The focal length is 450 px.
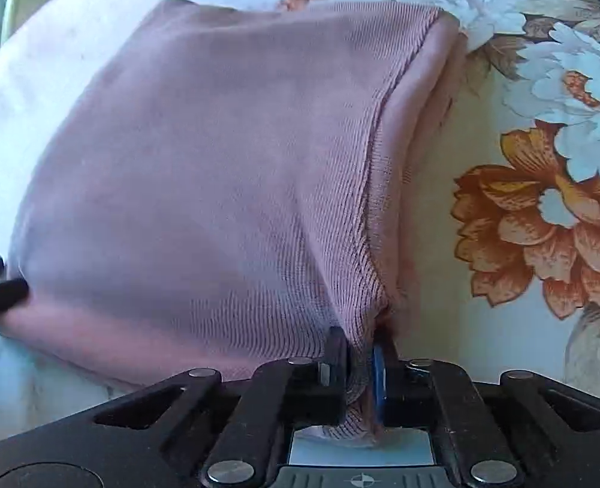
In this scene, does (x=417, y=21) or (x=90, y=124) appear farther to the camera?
(x=90, y=124)

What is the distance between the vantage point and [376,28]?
22.2cm

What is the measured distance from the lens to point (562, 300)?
5.53 inches

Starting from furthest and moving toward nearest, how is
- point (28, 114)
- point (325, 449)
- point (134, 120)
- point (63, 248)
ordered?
point (28, 114) > point (134, 120) > point (63, 248) > point (325, 449)

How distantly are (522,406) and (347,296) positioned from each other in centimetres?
6.6

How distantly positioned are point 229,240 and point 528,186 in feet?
0.412

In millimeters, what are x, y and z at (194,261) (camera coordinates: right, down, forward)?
(-39, 6, 161)

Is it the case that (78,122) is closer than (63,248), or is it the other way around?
(63,248)

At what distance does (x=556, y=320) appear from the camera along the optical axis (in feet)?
0.451

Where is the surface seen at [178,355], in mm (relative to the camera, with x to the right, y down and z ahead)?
(-45, 40, 155)

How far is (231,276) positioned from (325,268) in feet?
0.118

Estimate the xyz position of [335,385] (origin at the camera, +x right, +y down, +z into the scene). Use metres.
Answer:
(0.007, 0.031, 0.096)

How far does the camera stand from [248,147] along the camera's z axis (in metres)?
0.179

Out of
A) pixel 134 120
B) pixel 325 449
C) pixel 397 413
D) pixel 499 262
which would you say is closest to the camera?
pixel 397 413

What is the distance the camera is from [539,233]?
0.160 m

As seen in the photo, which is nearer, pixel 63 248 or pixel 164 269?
pixel 164 269

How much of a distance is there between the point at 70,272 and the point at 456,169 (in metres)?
0.187

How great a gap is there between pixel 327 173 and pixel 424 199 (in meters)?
0.056

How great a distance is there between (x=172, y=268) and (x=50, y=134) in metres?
0.291

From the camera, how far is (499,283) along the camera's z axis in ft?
0.506

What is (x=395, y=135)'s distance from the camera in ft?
0.532

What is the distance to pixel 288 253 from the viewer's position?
5.85 inches

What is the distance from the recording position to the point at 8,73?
475 mm
